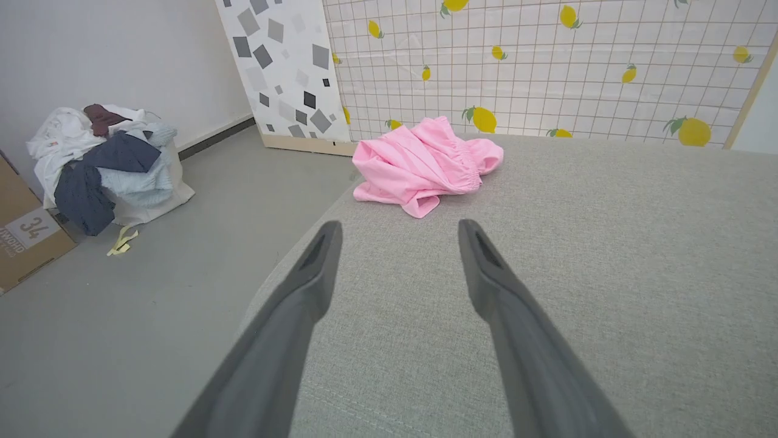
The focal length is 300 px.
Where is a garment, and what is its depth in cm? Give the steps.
Location: (417, 165)
Edge pixels: (353, 194), (490, 140)
Span in the image = √((490 - 353)² + (194 - 140)²) = 147 px
Real span ≈ 20.3 cm
Distance from the camera = focal length × real span / span in the image = 300 × 20.3 / 147 = 41.4 cm
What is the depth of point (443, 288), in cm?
28.6
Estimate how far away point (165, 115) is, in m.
1.508
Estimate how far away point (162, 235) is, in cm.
110.2
